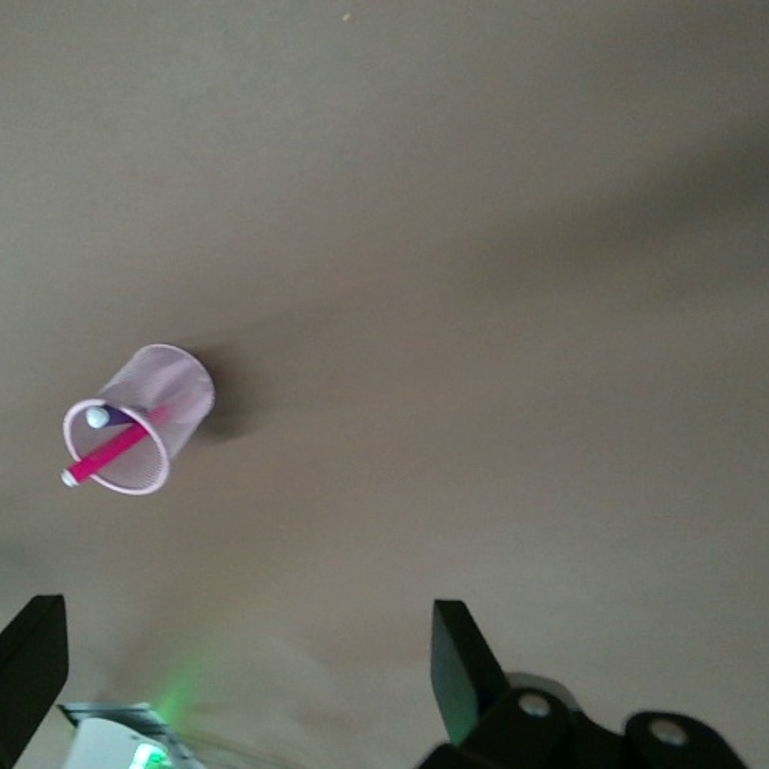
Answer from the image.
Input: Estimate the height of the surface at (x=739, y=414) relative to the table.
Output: Roughly 0.0 centimeters.
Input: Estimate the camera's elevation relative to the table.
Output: Roughly 41.4 centimeters.
